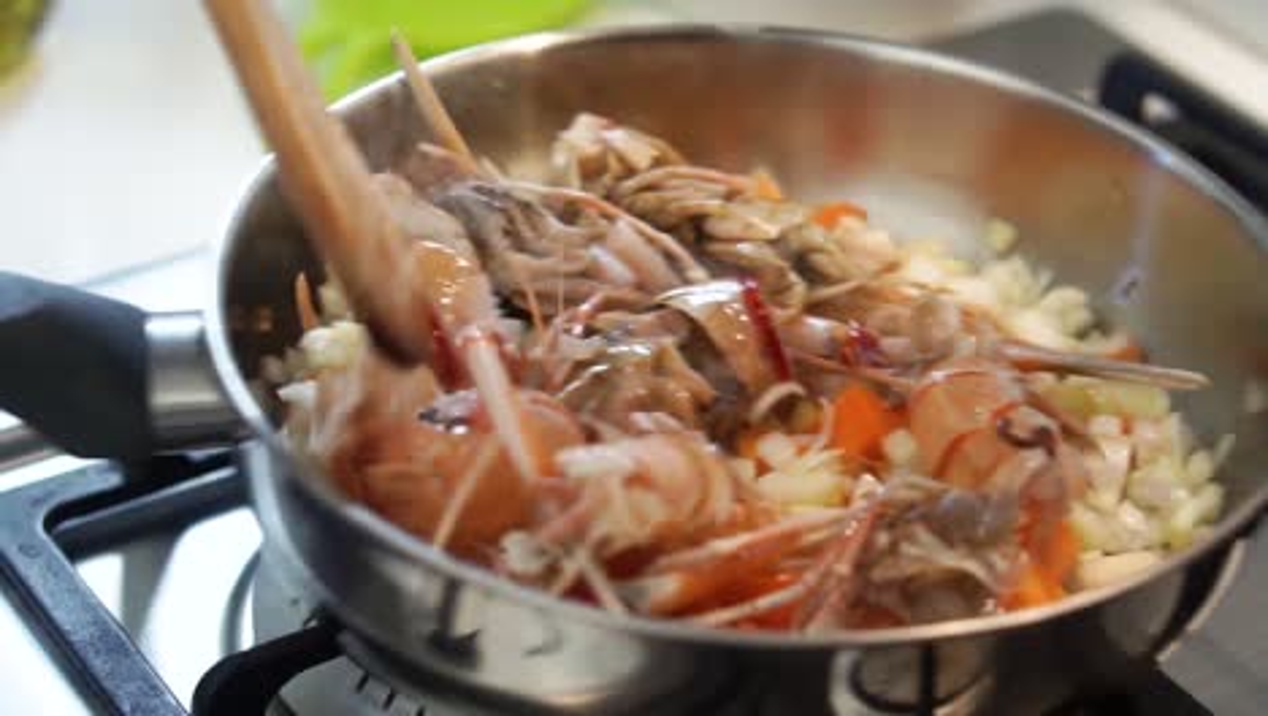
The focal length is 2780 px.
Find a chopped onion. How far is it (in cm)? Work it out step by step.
Position in the image: (1114, 568)
Edges: (1076, 576), (1160, 557)
Size in pixels = sqrt((1160 - 1076)^2 + (576 - 557)^2) = 86 px
True size: about 1.9 cm
Depth = focal length * true size / size in pixels = 2780 * 1.9 / 86 = 61.4 cm
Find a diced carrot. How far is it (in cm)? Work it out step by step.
Position in the image: (1044, 568)
Edges: (1020, 608), (1068, 522)
Size in pixels = sqrt((1068 - 1020)^2 + (608 - 522)^2) = 98 px
True size: about 2.2 cm
Depth = focal length * true size / size in pixels = 2780 * 2.2 / 98 = 62.4 cm
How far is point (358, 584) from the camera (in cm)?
54.6
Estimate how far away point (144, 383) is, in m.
0.60
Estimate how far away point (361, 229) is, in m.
0.57
